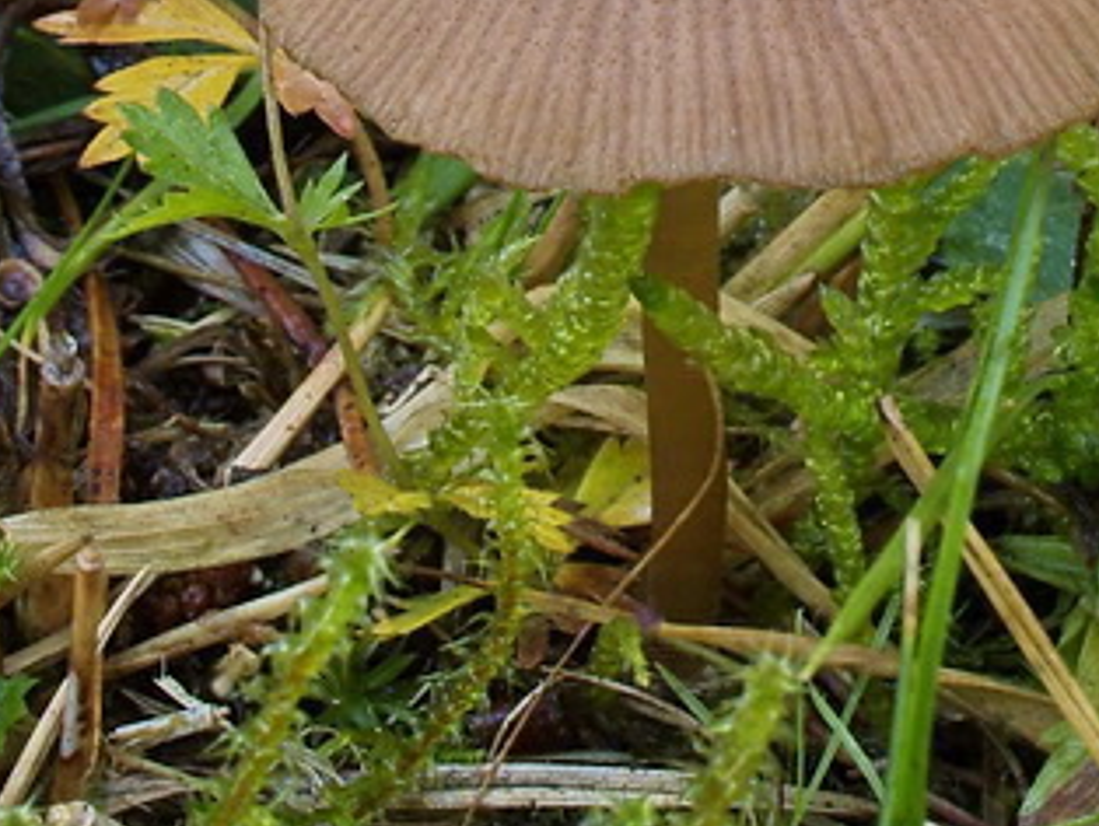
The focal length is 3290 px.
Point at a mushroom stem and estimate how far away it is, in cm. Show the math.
Position in the image: (684, 418)
Edge pixels: (684, 617), (687, 180)
Size in the image = sqrt((687 - 684)**2 + (617 - 180)**2) = 437 px
Real size ~ 1.7 cm
Depth = focal length * real size / size in the image = 3290 * 1.7 / 437 = 12.8 cm
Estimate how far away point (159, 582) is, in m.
0.129
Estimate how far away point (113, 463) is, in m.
0.133
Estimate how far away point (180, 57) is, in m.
0.131
